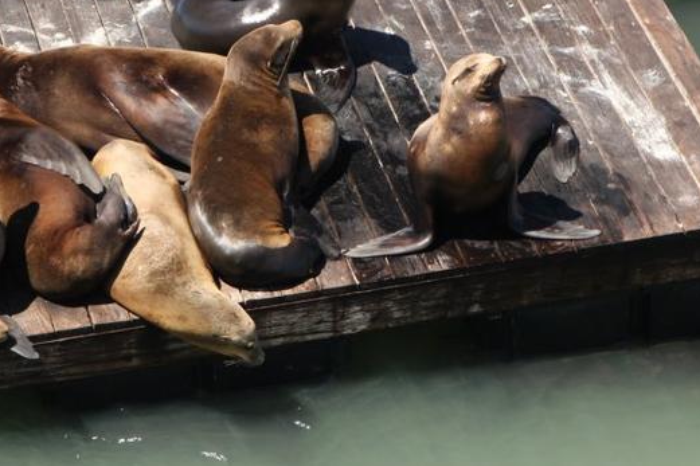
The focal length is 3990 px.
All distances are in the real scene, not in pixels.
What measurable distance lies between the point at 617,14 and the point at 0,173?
10.2ft

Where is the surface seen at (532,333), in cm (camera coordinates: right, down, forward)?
(62, 34, 1358)

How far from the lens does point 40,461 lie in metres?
13.0

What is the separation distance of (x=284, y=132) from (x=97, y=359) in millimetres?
1035

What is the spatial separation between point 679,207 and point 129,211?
6.32 ft

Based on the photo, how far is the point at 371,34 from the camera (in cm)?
1500

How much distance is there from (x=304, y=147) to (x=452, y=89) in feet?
2.79

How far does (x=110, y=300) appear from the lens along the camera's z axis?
12.7 meters

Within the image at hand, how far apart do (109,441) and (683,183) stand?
212 cm

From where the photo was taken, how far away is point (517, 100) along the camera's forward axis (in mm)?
13791

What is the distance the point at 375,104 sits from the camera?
14312 millimetres

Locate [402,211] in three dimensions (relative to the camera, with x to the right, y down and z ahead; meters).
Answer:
(0.18, -0.07, 13.37)

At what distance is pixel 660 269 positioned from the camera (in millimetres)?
13270

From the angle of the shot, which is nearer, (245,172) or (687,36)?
(245,172)

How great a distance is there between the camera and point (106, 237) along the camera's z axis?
1234cm

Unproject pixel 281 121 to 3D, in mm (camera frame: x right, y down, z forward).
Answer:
(-227, -369, 13189)

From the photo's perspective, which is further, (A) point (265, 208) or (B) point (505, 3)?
(B) point (505, 3)

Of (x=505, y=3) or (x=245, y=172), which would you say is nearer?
(x=245, y=172)

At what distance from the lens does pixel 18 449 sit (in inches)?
515

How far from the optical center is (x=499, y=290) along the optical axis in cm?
1308

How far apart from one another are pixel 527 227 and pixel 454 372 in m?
0.73
